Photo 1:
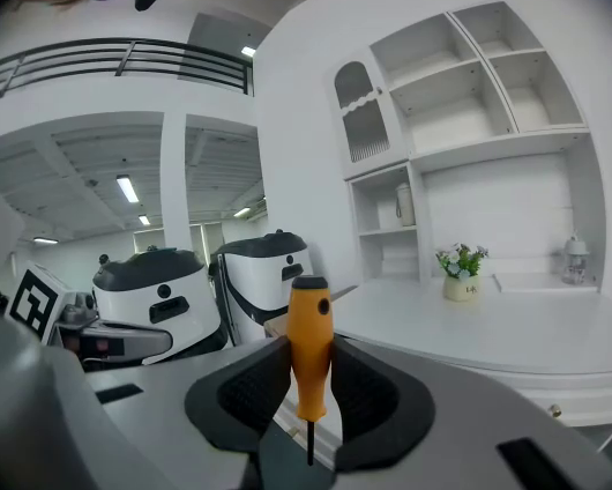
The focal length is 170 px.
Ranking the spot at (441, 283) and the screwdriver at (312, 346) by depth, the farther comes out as the spot at (441, 283).
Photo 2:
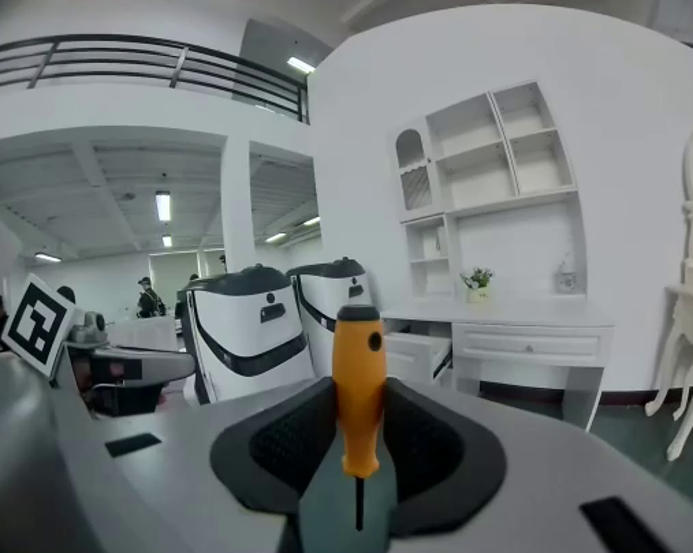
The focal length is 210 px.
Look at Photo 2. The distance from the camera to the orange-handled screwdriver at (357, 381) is 94 mm.
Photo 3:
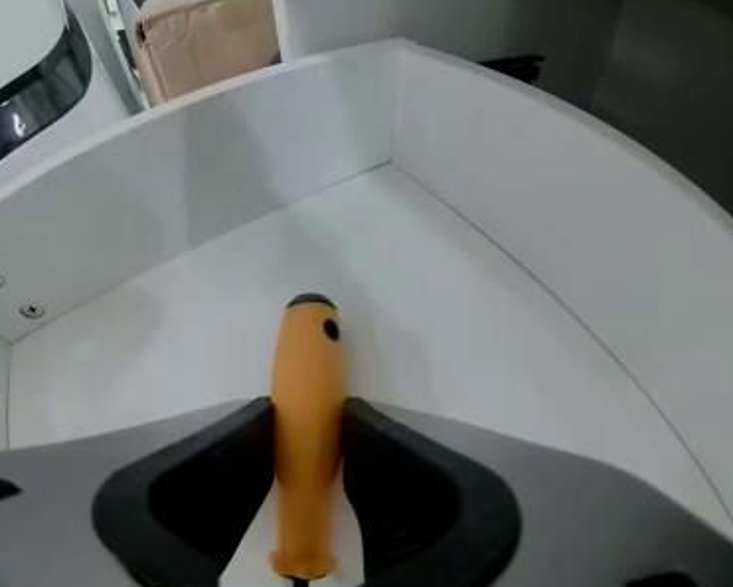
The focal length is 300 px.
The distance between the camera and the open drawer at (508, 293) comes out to 151 mm.
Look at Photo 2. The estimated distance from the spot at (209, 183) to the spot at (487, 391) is 4084 mm.
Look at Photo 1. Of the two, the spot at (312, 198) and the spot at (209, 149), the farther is the spot at (209, 149).
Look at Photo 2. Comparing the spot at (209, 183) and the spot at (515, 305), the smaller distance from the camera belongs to the spot at (515, 305).
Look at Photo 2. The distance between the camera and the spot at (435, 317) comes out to 820 mm.
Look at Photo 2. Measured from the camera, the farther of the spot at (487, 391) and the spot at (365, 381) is the spot at (487, 391).
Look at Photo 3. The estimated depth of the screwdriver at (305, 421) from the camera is 95 mm.
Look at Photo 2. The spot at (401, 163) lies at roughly 1205 mm from the camera.
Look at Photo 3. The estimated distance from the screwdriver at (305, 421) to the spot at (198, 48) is 269 mm.
